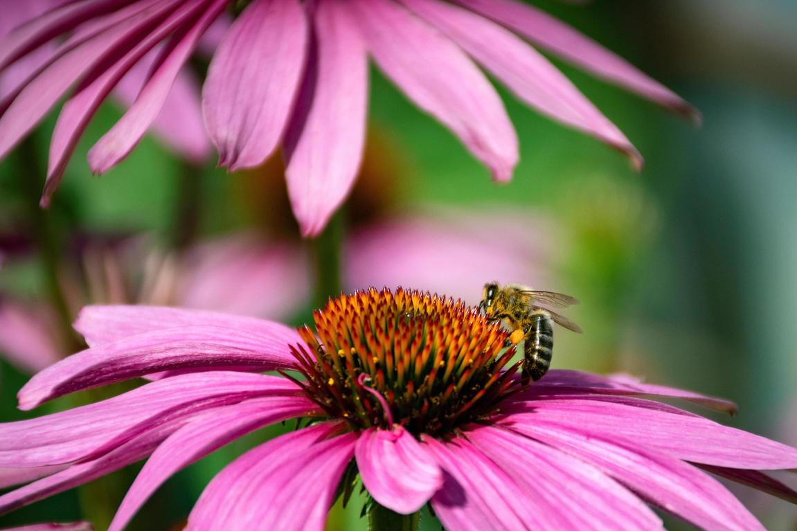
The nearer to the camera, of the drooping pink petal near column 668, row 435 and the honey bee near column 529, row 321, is the drooping pink petal.
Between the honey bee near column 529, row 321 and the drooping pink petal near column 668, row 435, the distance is 60 mm.
